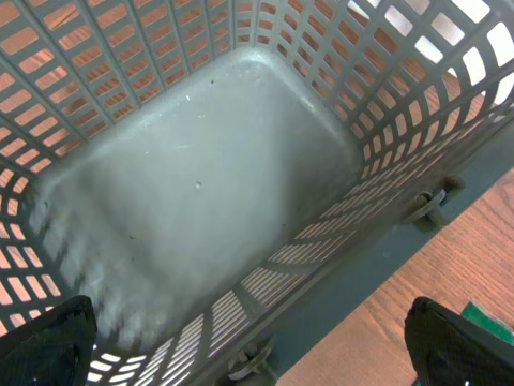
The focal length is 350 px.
What distance lies between the grey basket at (246, 172) and the tips of the gripper?

approximately 31.7 centimeters

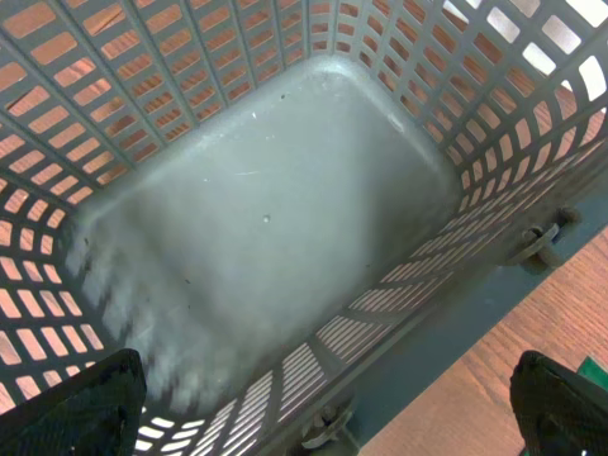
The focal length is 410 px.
What distance lies between the grey basket at (250, 255) and the tips of the gripper?

approximately 30.7 centimeters

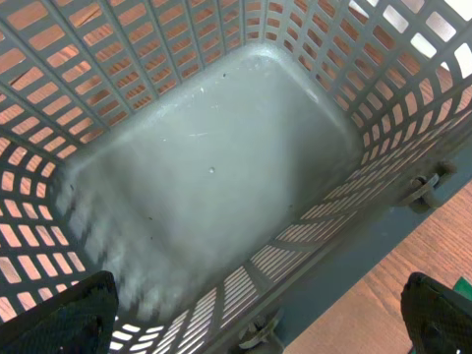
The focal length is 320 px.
What distance lies between the basket at (181, 134) and the tips of the gripper?

approximately 33.3 centimeters

